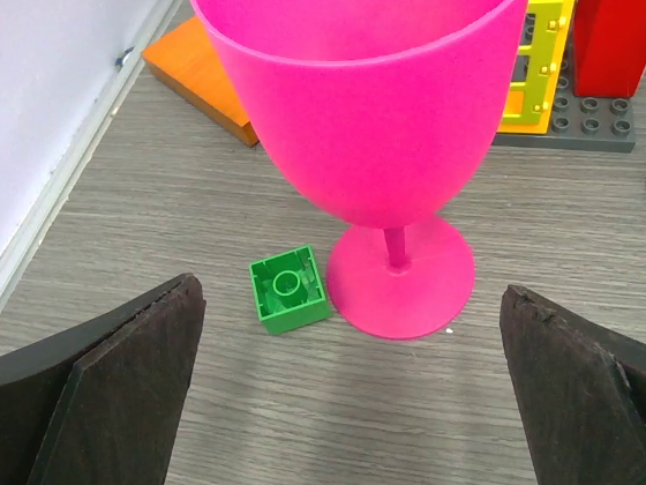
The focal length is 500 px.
What is the depth value of the surface at [361, 358] in inches? 9.2 inches
For the surface at [225, 407] and the pink goblet located at [369, 84], how much farther from the camera is the first in inches? 5.3 inches
Does the surface at [388, 340] lie farther from the camera than the surface at [45, 79]? No
Depth to the surface at [471, 470], please. (in inches) 7.9 inches
is the surface at [381, 32] closer than 3 inches to the camera No
What's the 3D distance the surface at [225, 407] to the pink goblet located at [369, 84] in inches? 7.1 inches
